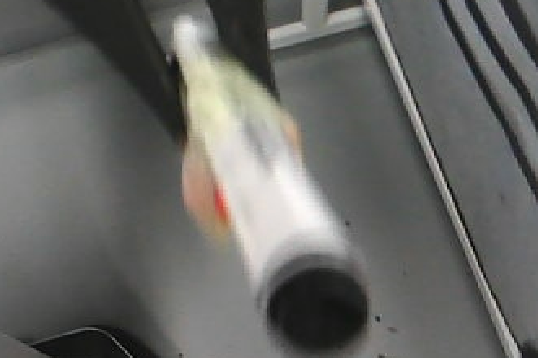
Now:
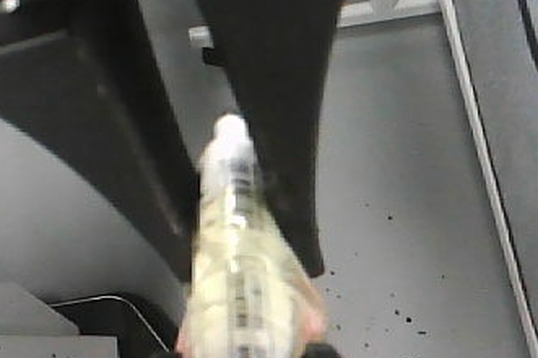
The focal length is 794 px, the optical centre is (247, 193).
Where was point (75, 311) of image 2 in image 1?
[52, 347]
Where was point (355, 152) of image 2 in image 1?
[307, 164]
